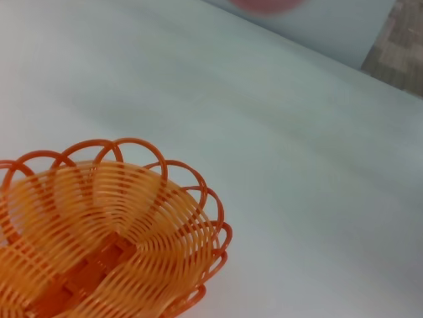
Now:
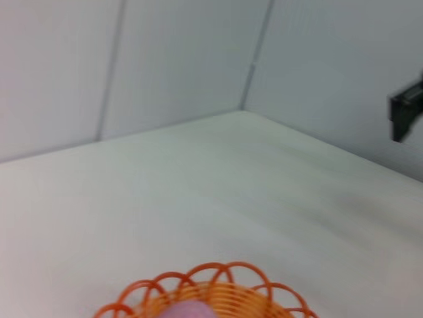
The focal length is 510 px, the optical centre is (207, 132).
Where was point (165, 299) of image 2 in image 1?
[34, 181]
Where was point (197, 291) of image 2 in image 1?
[77, 172]
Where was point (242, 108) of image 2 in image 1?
out of view
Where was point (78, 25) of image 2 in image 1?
out of view
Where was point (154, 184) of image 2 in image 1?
[35, 54]
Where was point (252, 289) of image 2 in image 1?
[144, 168]
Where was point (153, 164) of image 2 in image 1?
[35, 32]
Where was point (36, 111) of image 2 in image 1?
out of view
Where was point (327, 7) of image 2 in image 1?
out of view
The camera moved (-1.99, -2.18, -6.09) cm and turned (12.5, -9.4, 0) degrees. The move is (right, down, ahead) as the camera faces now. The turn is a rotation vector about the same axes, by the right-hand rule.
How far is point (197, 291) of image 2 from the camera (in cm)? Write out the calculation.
Same point in image 1: (77, 172)
Lens distortion: small
Without the rotation = (77, 172) rotated by (-12.5, 9.4, 0) degrees = (160, 285)
Shift in x = 160 − 197 = -37 px
Pixels from centre = 160 − 207 = -47 px
Depth = (focal length × move right − pixels from centre × move ahead) ÷ shift = (510 × (-1.99) − (-47) × (-6.09)) ÷ (-37) = (-1014.9 − 286.23) ÷ (-37) = -1301.13 ÷ (-37) = 35.2 cm
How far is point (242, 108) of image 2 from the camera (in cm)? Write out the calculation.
Same point in image 1: out of view, so can't triangulate
Depth ≈ 95.4 cm
